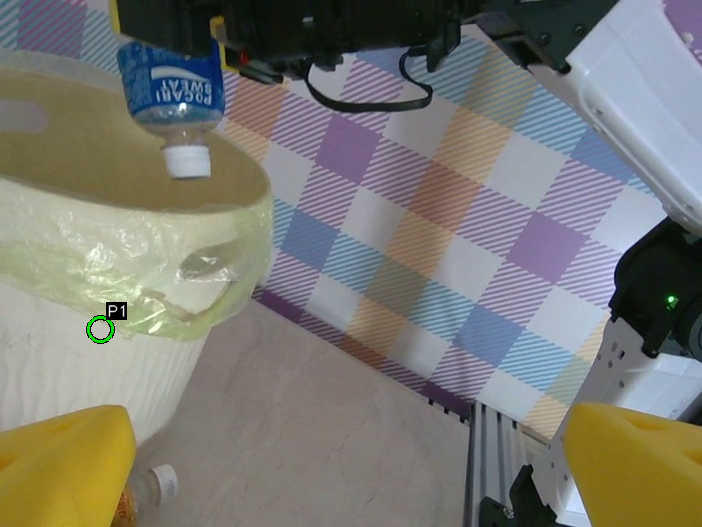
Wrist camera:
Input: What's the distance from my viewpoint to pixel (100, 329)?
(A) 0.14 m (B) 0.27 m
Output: (B) 0.27 m
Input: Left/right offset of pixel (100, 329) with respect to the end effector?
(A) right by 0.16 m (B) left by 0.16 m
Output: (B) left by 0.16 m
